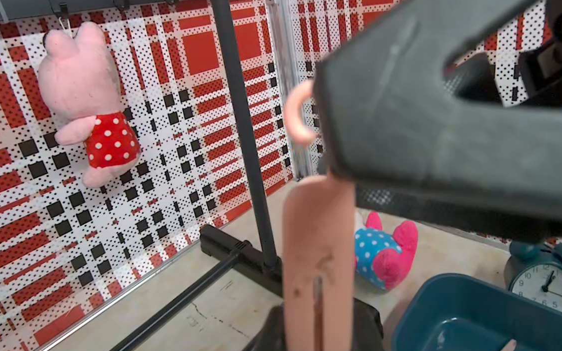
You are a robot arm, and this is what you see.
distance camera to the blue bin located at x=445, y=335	44.1 cm
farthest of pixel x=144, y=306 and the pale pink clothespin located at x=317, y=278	Pixel x=144, y=306
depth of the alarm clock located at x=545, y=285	41.5 cm
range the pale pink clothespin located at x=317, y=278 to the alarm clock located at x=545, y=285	49.6 cm
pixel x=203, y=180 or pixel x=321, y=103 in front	Pixel x=321, y=103
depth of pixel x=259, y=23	74.8 cm
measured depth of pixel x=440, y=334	44.2 cm
